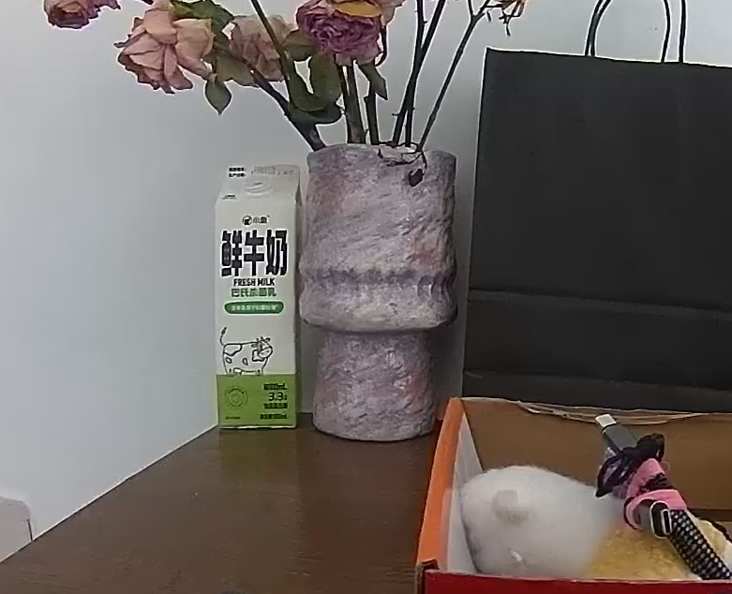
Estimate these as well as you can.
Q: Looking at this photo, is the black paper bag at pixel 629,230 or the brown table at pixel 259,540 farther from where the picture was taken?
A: black paper bag
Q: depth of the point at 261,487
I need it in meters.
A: 0.467
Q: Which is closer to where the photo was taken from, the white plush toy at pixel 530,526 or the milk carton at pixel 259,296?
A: white plush toy
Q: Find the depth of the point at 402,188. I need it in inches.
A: 21.6
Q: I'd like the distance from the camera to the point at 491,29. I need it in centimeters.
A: 63.9
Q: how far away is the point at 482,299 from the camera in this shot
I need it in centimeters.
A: 54.7
